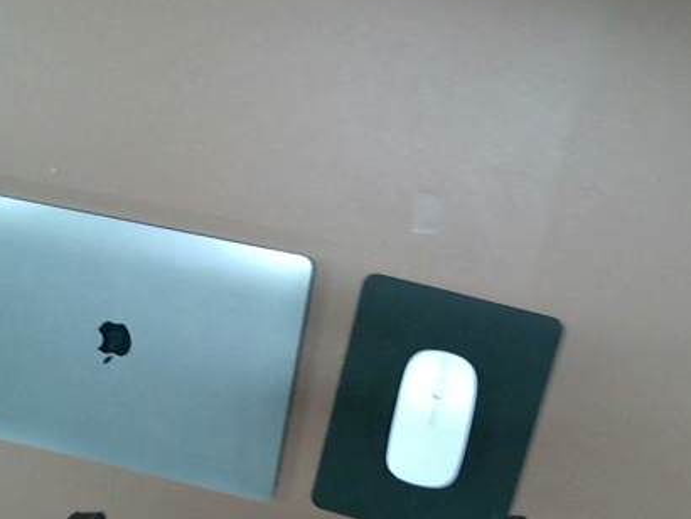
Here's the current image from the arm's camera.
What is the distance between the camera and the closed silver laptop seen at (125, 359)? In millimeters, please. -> ~546 mm
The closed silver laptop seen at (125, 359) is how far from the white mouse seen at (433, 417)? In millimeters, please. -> ~262 mm
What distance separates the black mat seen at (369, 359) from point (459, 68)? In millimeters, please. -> ~239 mm
